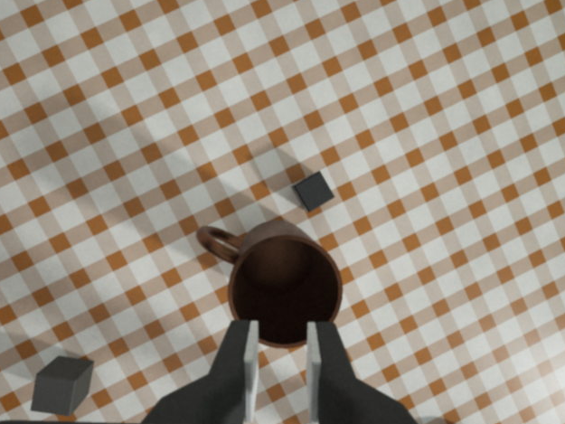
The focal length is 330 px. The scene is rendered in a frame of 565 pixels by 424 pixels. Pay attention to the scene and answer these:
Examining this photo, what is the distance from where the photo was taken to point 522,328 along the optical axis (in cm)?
34.8

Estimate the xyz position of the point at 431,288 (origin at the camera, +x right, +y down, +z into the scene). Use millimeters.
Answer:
(153, 79, 337)

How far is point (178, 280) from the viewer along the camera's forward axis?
1.039 ft

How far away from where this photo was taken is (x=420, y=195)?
0.33 meters

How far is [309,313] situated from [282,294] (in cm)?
7.0

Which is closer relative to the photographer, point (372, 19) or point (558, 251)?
point (372, 19)

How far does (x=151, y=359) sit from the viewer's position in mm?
319

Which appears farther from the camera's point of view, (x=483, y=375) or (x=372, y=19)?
(x=483, y=375)

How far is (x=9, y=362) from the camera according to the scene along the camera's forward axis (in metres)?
0.31

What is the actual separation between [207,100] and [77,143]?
0.13m

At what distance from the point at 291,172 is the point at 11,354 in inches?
12.51

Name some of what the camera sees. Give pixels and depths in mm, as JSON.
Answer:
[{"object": "cube", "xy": [313, 192], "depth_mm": 293}, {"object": "mug", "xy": [277, 280], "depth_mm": 320}]

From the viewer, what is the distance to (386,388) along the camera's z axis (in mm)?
340

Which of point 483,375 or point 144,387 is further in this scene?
point 483,375

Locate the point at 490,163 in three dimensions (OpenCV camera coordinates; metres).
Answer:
(0.210, -0.049, 0.334)

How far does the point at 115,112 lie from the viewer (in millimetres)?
303

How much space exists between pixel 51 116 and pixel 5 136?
0.146ft

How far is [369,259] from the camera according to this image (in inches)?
13.00
